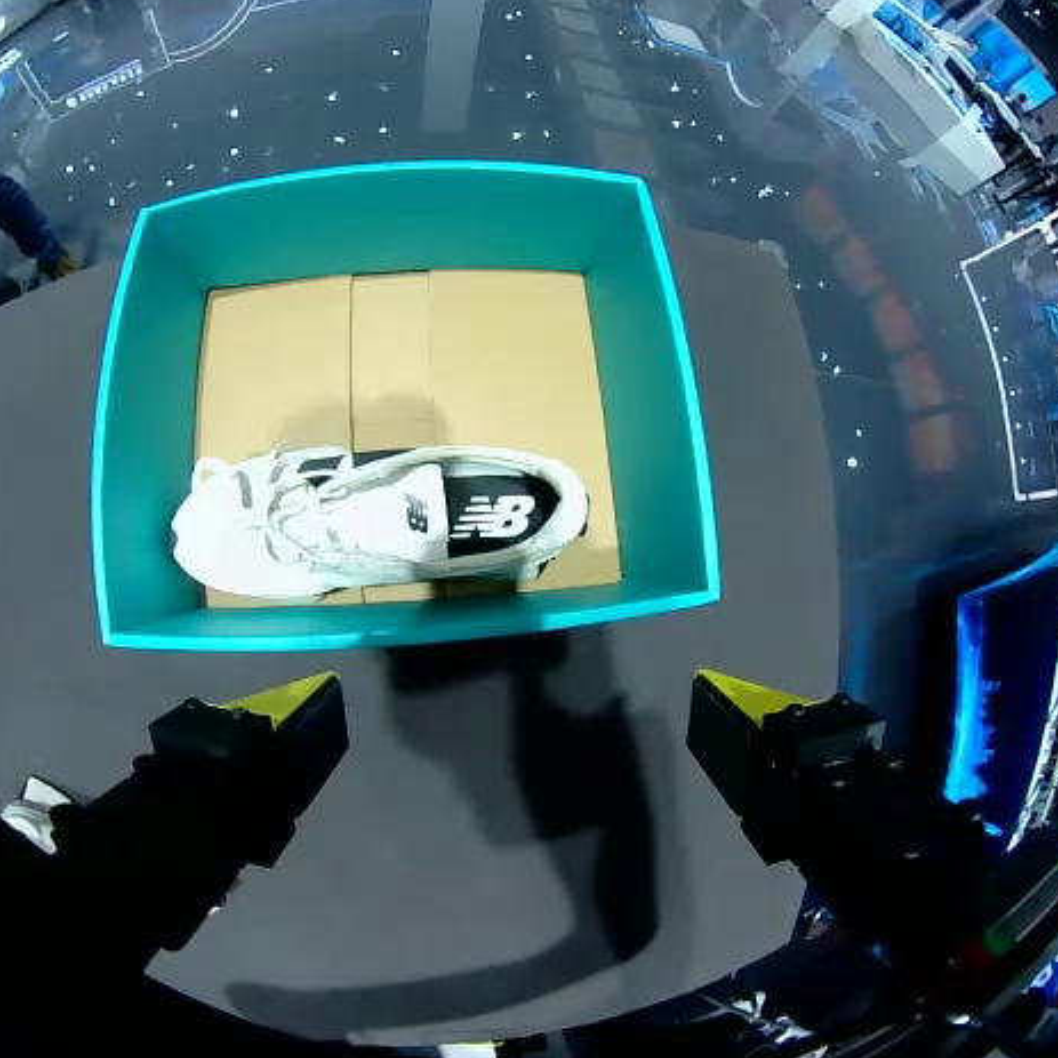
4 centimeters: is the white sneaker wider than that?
Yes
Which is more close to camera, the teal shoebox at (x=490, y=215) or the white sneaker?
white sneaker
